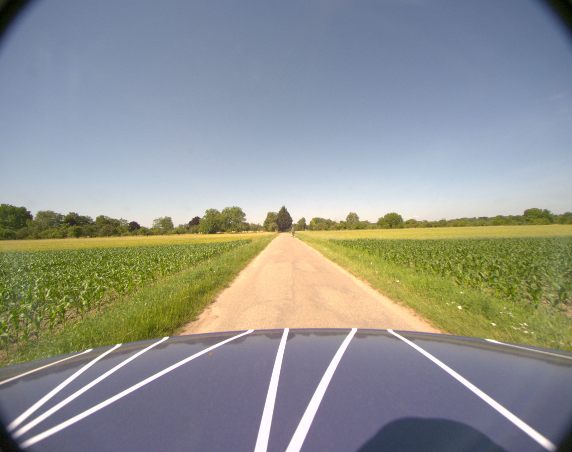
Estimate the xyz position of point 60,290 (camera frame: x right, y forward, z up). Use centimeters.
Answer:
(-714, 633, -196)

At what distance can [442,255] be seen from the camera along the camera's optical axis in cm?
1108

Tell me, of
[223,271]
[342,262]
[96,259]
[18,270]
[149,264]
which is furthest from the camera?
[96,259]

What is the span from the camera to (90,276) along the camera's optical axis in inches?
316

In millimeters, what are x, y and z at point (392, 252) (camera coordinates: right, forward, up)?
(6627, 12609, -1504)

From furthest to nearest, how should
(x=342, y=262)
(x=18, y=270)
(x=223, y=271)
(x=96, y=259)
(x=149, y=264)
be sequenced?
(x=96, y=259) > (x=18, y=270) > (x=149, y=264) > (x=342, y=262) > (x=223, y=271)

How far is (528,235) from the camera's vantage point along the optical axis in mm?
27759

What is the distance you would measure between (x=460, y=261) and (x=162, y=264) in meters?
13.9

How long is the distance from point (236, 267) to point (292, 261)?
281cm

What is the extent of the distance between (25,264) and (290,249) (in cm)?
1622

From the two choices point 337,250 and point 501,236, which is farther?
point 501,236

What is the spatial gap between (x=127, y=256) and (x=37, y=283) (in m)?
7.37

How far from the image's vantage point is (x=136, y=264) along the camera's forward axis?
31.6ft

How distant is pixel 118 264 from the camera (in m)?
11.4

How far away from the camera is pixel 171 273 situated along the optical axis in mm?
7207

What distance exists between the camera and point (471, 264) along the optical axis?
819 centimetres

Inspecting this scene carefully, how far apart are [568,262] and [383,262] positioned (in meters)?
9.48

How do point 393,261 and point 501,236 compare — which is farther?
point 501,236

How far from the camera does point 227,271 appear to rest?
23.0 feet

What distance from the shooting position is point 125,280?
6.14m

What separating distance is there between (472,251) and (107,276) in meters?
18.5

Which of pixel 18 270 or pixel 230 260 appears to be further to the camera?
pixel 18 270

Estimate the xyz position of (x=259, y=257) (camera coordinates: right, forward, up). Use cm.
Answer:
(-160, 1156, -170)
